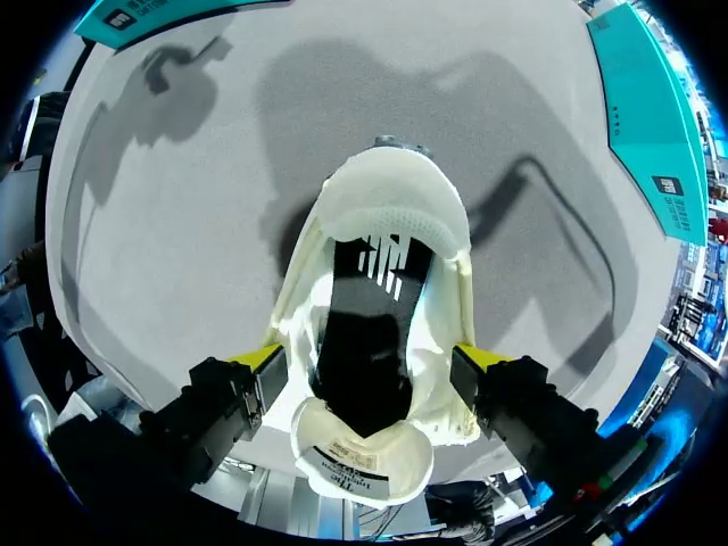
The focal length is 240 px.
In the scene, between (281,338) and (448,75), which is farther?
(448,75)

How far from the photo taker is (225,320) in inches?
7.64

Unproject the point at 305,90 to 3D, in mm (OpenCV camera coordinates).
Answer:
(-51, -138, 153)

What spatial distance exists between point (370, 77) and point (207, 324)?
0.27 metres

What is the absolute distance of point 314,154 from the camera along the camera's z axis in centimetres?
16.7

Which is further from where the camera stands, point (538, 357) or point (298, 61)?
point (538, 357)

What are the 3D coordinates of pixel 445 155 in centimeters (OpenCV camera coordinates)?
(6.0, -8.4, 17.0)

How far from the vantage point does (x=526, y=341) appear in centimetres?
21.5

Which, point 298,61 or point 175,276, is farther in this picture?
point 175,276

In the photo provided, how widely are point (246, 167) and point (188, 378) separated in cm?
25.7

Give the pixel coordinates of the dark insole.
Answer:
(364, 342)

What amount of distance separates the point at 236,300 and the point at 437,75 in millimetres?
263

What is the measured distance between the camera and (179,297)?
187 mm

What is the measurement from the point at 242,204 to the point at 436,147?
0.16m

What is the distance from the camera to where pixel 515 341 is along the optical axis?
21.4 cm

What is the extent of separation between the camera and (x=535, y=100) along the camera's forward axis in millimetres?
156

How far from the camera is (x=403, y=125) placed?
0.16 m

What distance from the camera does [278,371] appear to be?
9.6cm
